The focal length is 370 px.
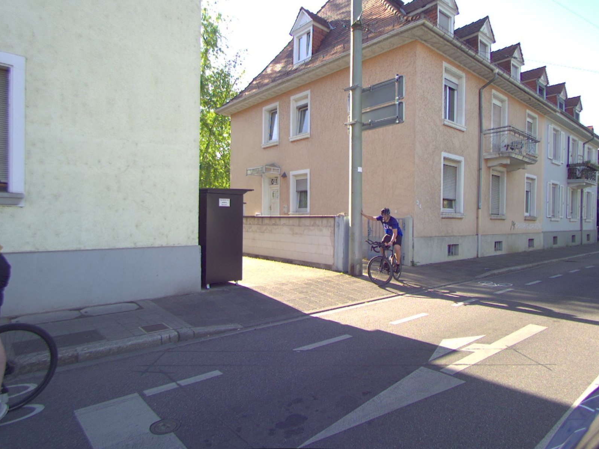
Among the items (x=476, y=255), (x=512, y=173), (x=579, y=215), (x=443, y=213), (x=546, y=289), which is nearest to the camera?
(x=546, y=289)

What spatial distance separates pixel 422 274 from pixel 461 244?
15.5ft

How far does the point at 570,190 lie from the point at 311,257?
21.2 metres

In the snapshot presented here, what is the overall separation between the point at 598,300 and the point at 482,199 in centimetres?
824

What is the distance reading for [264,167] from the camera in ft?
55.4

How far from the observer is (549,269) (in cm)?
1235

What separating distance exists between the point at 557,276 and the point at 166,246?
10600 mm

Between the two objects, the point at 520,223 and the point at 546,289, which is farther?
the point at 520,223

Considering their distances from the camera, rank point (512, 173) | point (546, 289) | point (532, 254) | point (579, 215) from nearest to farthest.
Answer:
1. point (546, 289)
2. point (532, 254)
3. point (512, 173)
4. point (579, 215)

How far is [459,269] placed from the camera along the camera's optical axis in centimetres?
1157

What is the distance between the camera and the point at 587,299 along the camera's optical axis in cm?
751

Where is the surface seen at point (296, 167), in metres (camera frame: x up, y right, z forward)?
(2.44, -0.14, 16.60)

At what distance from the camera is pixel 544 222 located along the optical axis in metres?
20.6

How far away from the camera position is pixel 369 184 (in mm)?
13590

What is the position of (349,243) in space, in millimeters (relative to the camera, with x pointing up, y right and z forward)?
(-480, 1320, 10009)

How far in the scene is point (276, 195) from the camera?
60.2 ft

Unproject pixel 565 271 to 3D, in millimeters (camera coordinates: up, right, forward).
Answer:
(-1418, 8318, 11813)

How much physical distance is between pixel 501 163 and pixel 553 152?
730 cm

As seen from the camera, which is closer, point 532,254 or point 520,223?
point 532,254

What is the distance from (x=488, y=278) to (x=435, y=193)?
370cm

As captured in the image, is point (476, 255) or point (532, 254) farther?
point (532, 254)

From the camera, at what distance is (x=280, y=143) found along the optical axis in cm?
1749

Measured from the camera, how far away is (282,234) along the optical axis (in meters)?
11.9
